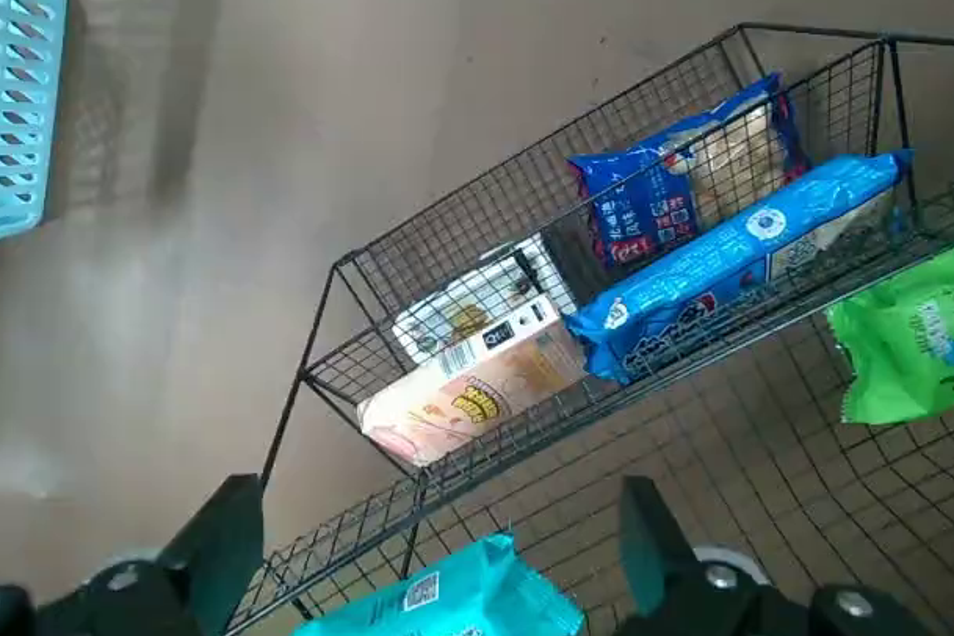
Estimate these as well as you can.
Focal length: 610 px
the long light blue snack bag at pixel (638,320) along-axis offset from the gripper tips = 0.23 metres
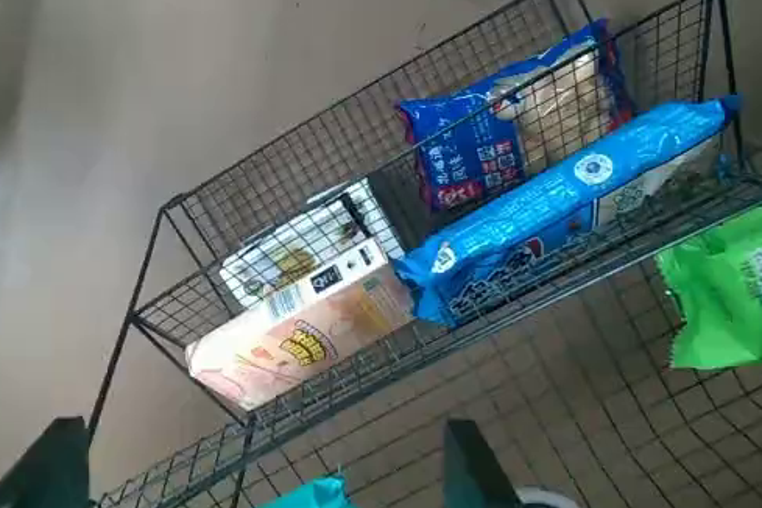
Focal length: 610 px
the green snack bag at pixel (731,276) along-axis offset from the gripper tips = 0.04 metres
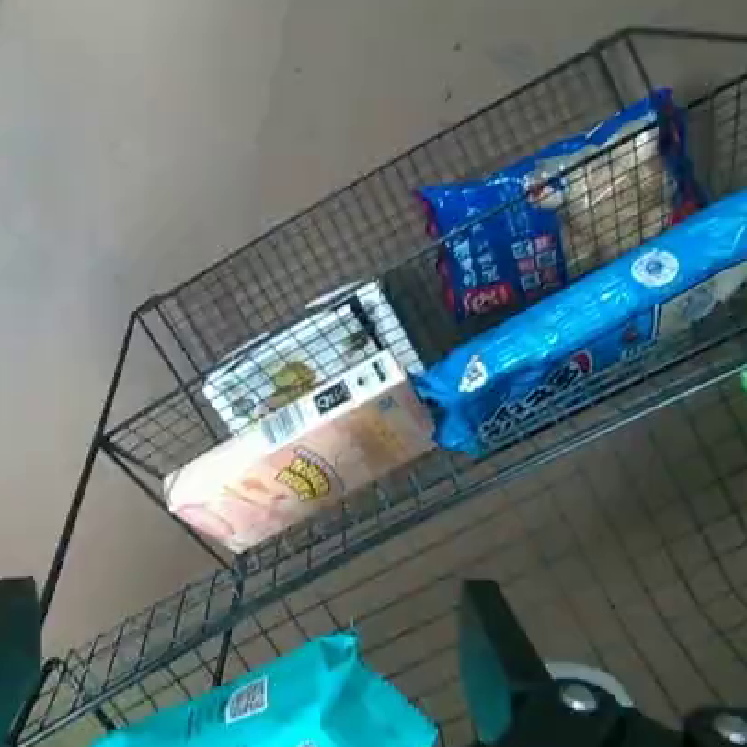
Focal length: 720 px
the teal chip bag at pixel (310,711) along-axis offset from the gripper tips = 0.06 metres
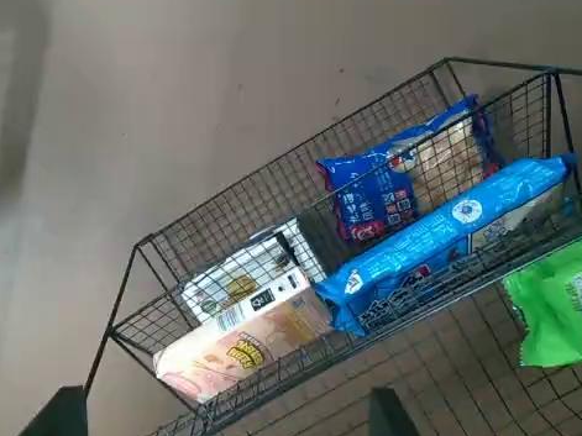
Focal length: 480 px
the long light blue snack bag at pixel (518,194) along-axis offset from the gripper tips = 0.23 metres
